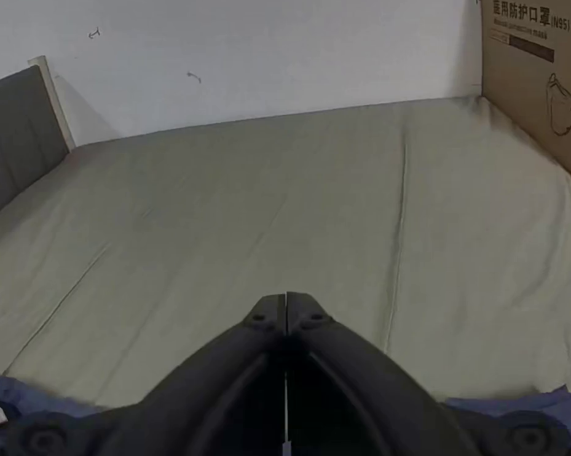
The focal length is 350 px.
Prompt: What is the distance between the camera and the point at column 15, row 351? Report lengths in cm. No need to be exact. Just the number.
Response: 41

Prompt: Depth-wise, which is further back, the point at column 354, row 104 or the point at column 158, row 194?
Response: point at column 354, row 104

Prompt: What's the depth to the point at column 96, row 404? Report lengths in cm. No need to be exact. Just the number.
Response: 35

